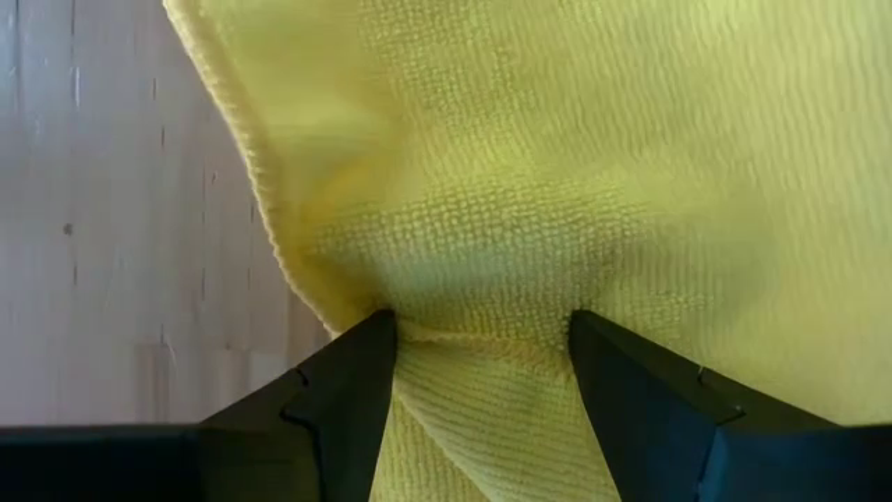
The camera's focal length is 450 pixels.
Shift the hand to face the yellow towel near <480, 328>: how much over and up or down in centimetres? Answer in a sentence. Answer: The sideways and vertical offset from the gripper's axis to the yellow towel near <480, 328> is 0.3 cm left and 0.2 cm up.
